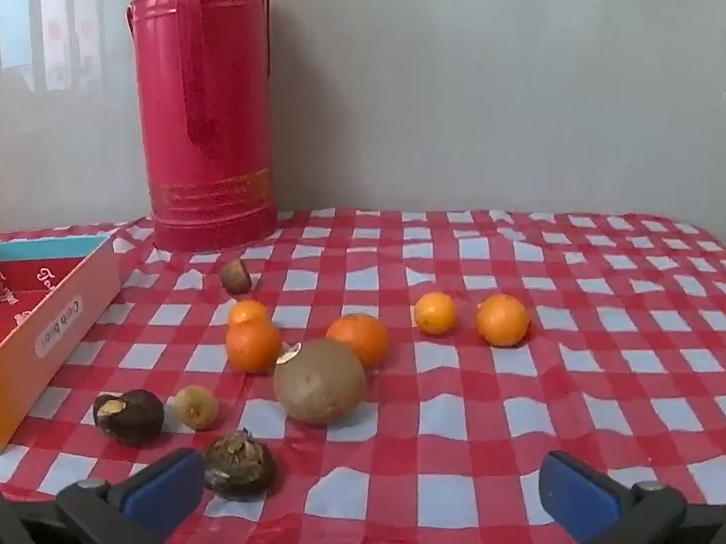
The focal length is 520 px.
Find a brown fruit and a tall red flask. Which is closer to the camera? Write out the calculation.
Brown fruit: at (319, 379), depth ≈ 29.2 cm
Tall red flask: at (199, 14), depth ≈ 38.4 cm
Compare the depths: 29.2 < 38.4
Closer: brown fruit
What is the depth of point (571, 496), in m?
0.111
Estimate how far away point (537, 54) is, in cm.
55.8
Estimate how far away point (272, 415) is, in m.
0.318
